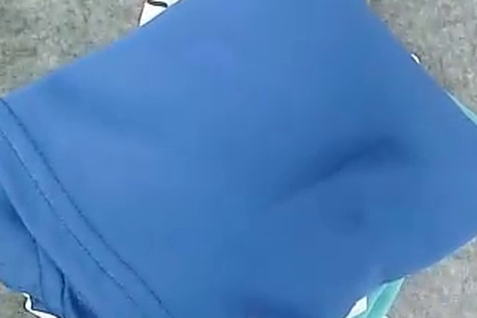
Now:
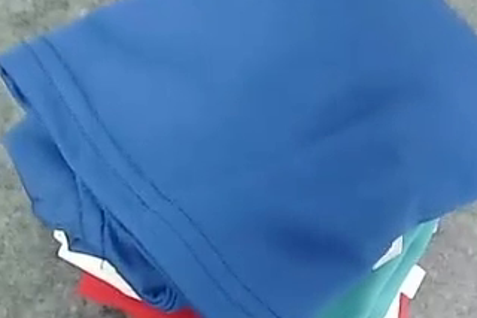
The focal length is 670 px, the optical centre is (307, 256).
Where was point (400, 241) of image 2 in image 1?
[364, 300]
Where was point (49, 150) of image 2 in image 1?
[9, 212]
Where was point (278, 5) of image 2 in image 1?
[242, 61]
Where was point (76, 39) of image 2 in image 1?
[37, 100]
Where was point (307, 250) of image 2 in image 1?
[267, 314]
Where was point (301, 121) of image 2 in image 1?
[264, 180]
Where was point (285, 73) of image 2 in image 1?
[248, 131]
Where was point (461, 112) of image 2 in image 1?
[425, 170]
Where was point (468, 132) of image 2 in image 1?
[432, 190]
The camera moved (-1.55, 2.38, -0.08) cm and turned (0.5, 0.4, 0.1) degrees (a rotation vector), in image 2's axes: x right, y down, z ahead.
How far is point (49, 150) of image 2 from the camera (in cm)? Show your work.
Match in image 1: (9, 212)
Lens distortion: small
With the camera's turn undone = (9, 212) rotated by (-0.5, -0.4, -0.1) degrees = (3, 218)
Shift in y = 218 - 150 = 68 px
Pixels from centre = 218 - 256 = -38 px
Depth = (focal length * move down - pixels from centre * move ahead) / shift = (670 * 2.38 - (-38) * (-0.08)) / 68 = (1594.6 - 3.04) / 68 = 1591.56 / 68 = 23.4 cm
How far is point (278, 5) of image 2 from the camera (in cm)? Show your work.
Match in image 1: (242, 61)
Lens distortion: small
With the camera's turn undone = (242, 61) rotated by (-0.5, -0.4, -0.1) degrees = (237, 67)
Shift in y = 67 - 5 = 62 px
Pixels from centre = 67 - 256 = -189 px
Depth = (focal length * move down - pixels from centre * move ahead) / shift = (670 * 2.38 - (-189) * (-0.08)) / 62 = (1594.6 - 15.12) / 62 = 1579.48 / 62 = 25.5 cm
